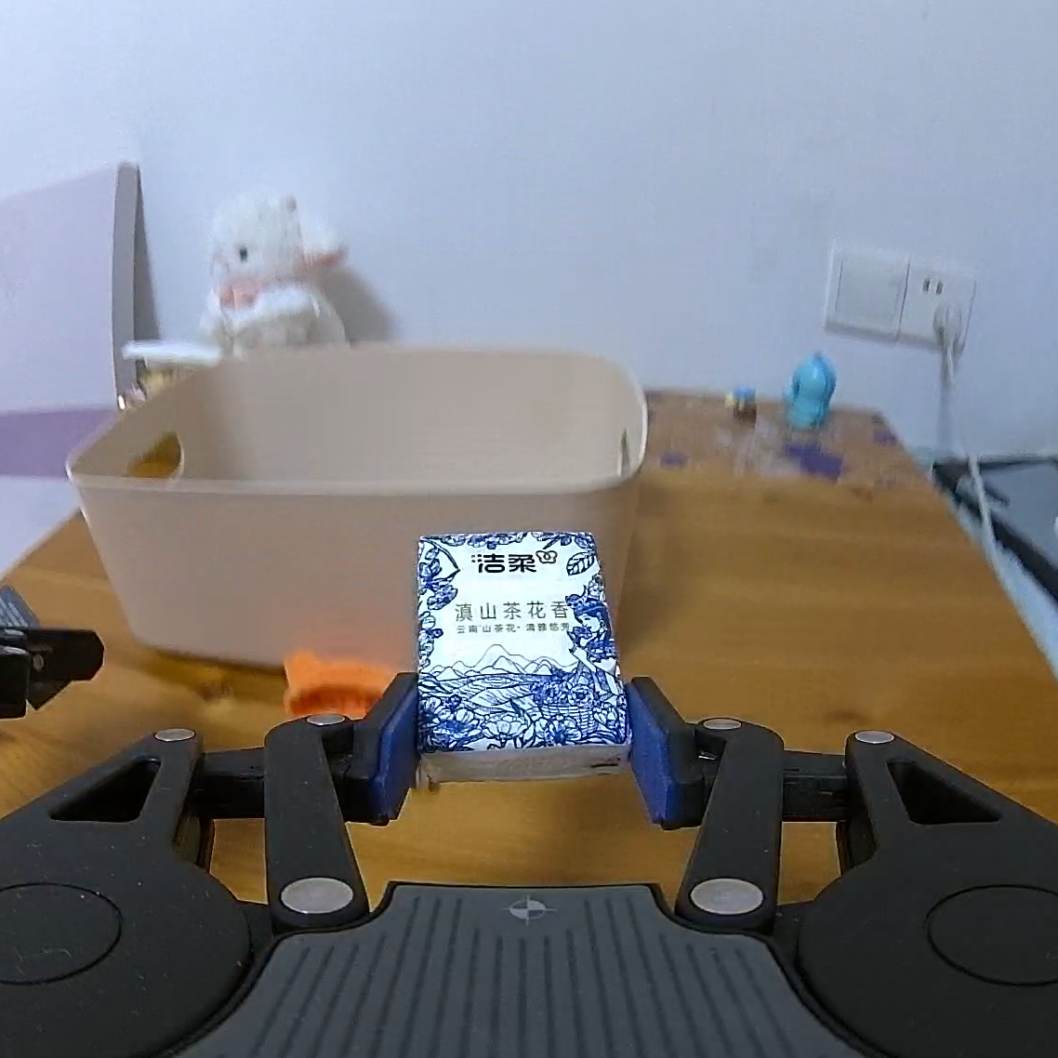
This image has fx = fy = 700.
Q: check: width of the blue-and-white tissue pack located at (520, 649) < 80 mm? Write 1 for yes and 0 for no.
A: 1
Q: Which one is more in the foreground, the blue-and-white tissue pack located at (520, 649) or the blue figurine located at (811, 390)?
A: the blue-and-white tissue pack
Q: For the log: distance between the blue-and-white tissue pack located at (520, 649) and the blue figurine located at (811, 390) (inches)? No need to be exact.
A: 23 in
